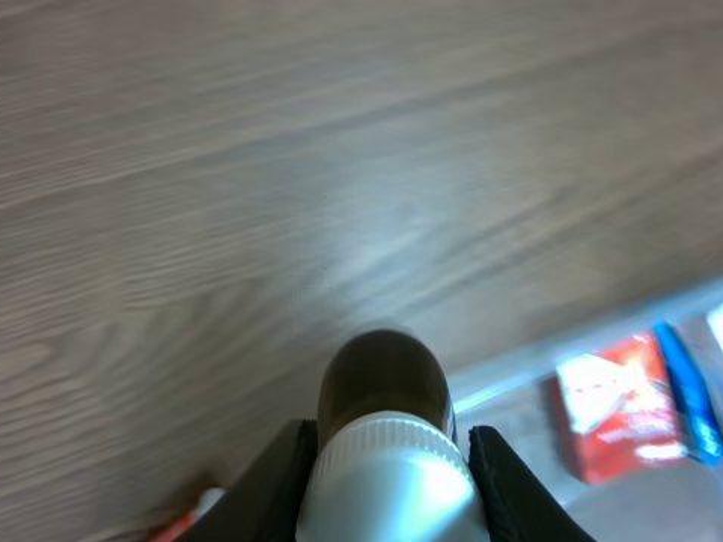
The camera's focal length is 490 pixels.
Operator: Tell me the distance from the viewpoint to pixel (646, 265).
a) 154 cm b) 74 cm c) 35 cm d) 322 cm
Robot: c
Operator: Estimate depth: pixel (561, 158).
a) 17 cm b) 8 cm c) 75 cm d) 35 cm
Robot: d
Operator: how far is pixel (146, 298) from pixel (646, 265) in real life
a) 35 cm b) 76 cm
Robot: a
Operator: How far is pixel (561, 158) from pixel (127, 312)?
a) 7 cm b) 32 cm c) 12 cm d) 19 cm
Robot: b
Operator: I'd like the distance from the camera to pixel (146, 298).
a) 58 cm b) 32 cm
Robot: b
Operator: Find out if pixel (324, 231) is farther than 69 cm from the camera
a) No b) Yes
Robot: a
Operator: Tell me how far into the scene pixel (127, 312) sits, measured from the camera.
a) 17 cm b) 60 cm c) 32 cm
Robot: c
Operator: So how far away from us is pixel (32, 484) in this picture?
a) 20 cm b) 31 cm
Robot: b
